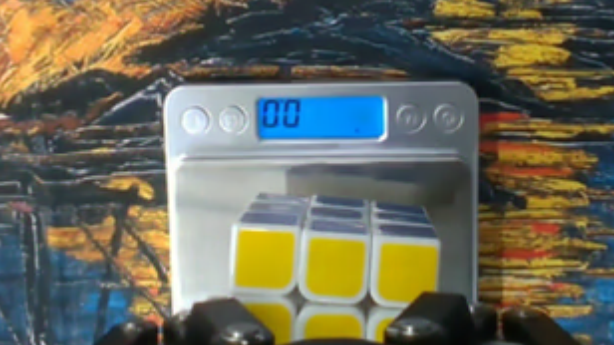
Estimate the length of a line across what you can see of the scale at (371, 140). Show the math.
Physical size: about 10.3 cm
Opposite edges: (169, 198), (476, 185)
Apparent size = sqrt((476 - 169)^2 + (198 - 185)^2) = 307 px
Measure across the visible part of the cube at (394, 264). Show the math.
Physical size: about 1.5 cm
Opposite edges: (371, 264), (439, 264)
Apparent size = 439 - 371 = 68 px
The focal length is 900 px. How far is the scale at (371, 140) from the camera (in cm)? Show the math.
Depth = focal length * physical size / apparent size = 900 * 10.3 / 307 = 30.2 cm
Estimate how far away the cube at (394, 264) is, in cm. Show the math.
Depth = focal length * physical size / apparent size = 900 * 1.5 / 68 = 19.9 cm
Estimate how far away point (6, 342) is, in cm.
32.5
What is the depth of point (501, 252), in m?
0.316
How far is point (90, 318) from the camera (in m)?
0.323
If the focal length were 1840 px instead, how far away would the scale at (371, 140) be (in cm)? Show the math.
Depth = focal length * physical size / apparent size = 1840 * 10.3 / 307 = 61.7 cm
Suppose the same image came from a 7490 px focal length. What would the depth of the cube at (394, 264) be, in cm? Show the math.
Depth = focal length * physical size / apparent size = 7490 * 1.5 / 68 = 165.2 cm
